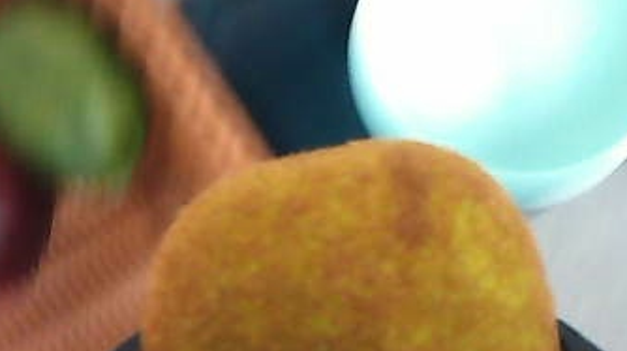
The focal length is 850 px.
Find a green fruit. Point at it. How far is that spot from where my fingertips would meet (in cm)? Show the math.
Where the fingertips would meet: at (362, 350), depth ≈ 12.3 cm
Green fruit: at (61, 96), depth ≈ 31.2 cm
Forward = object depth - fingertip depth = 31.2 - 12.3 = 18.9 cm
Right of the fingertips ≈ -10.9 cm
Down from the fingertips ≈ -4.7 cm
Distance = √(forward² + right² + down²) = √(18.9² + (-10.9)² + (-4.7)²) = 22.3 cm
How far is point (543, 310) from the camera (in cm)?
10.6
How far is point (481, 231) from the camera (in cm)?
10.5
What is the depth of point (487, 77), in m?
0.363
